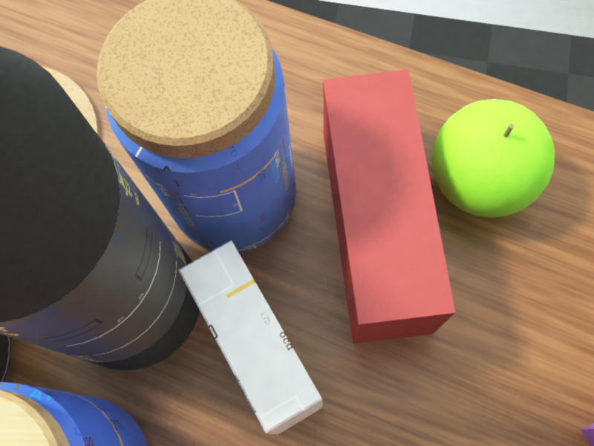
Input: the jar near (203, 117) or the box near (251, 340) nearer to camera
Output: The jar
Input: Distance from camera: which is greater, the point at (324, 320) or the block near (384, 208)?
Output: The point at (324, 320)
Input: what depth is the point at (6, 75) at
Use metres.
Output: ~0.164 m
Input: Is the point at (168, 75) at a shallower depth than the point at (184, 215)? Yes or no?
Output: Yes
